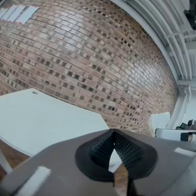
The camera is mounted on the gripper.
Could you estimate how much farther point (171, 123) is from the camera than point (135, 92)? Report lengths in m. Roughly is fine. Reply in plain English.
From the camera, point (171, 123) is more distant than point (135, 92) by 0.78 m.
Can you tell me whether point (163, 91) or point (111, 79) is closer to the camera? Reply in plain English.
Between point (163, 91) and point (111, 79), the one closer to the camera is point (111, 79).
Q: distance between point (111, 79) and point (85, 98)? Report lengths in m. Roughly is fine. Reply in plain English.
Point (111, 79) and point (85, 98) are 0.38 m apart.
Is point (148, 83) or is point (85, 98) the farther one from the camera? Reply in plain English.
Looking at point (148, 83) and point (85, 98), the one further back is point (148, 83).
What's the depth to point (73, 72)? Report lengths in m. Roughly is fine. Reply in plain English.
Looking through the camera, point (73, 72) is about 0.68 m away.
